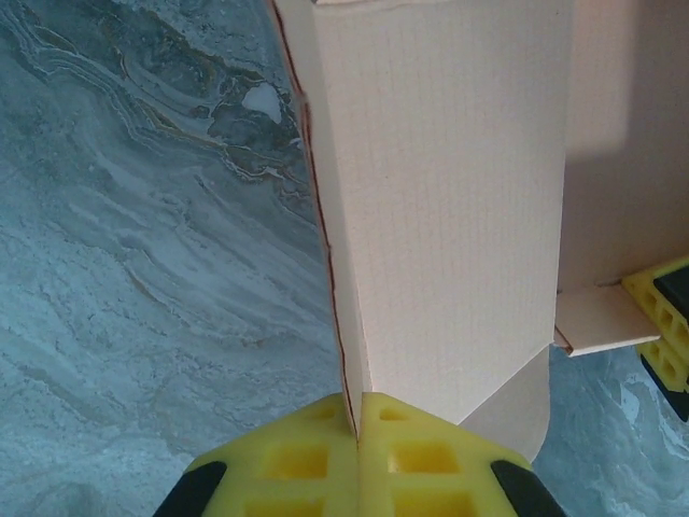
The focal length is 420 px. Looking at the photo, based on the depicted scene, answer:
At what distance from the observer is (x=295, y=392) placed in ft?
0.76

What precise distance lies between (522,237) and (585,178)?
0.239 ft

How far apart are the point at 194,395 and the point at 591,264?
21.1 centimetres

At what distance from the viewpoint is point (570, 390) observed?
0.32 metres

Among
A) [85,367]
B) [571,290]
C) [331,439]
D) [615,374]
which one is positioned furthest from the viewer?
[615,374]

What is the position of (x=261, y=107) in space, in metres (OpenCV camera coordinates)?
(-0.047, -0.080, 0.222)

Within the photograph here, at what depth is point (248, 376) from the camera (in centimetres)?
22.2

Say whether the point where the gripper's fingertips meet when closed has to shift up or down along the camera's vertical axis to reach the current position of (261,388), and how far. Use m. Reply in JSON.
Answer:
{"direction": "down", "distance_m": 0.034}

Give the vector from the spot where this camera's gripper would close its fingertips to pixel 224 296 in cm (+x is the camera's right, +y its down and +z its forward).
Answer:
(-6.6, -1.6, 12.4)

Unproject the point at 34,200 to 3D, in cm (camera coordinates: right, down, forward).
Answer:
(-13.8, -2.6, 18.4)

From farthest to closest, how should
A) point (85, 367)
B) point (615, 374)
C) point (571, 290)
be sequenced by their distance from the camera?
point (615, 374), point (571, 290), point (85, 367)

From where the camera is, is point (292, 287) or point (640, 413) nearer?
point (292, 287)

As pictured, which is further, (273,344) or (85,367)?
(273,344)

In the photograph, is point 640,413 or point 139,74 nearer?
point 139,74

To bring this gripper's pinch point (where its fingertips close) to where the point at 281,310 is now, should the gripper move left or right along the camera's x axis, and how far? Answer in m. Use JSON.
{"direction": "left", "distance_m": 0.038}

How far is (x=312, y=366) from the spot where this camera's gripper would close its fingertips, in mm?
147

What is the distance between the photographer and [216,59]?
0.699 ft

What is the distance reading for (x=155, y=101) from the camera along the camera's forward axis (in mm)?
202

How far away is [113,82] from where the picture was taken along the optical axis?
195mm

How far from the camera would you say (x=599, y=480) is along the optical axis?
0.33m

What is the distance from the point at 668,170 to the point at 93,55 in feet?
0.90

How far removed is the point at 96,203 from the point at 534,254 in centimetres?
19.1

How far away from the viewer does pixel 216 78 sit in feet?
0.70

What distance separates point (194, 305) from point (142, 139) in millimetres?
84

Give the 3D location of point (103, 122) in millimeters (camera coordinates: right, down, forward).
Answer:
(-114, -63, 194)

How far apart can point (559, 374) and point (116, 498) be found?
29.1 centimetres

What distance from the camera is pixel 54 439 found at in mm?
188
